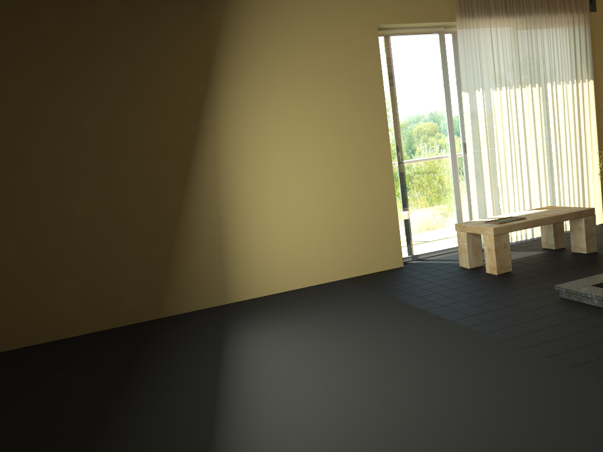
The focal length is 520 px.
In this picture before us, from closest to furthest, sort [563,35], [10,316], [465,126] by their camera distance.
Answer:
1. [10,316]
2. [465,126]
3. [563,35]

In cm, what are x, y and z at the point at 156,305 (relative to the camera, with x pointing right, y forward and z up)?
(-121, 434, -73)

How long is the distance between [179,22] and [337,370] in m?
3.08

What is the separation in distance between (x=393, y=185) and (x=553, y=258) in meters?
1.57

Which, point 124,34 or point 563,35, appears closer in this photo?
point 124,34

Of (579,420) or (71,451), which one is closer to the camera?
(579,420)

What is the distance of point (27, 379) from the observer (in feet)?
10.8

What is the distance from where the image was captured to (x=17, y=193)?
3953mm

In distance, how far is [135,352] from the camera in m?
3.55

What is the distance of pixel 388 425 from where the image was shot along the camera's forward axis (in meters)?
2.18

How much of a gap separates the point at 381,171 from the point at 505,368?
8.84ft

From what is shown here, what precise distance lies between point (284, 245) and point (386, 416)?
256cm

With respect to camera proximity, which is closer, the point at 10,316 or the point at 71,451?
the point at 71,451

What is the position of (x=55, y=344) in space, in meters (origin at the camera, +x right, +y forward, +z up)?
(-1.89, 4.00, -0.97)

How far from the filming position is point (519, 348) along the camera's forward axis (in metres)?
2.80

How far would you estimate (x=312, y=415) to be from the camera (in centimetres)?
235

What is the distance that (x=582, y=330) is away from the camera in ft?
9.59

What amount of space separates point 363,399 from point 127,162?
2.77 metres

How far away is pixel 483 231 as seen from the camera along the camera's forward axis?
4.41 m

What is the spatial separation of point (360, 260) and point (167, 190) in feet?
6.22

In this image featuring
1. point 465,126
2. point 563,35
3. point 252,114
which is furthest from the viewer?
point 563,35

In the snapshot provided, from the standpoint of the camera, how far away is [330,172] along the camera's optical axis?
15.8ft

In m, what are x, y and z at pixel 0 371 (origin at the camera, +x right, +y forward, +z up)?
(-2.04, 3.53, -1.04)
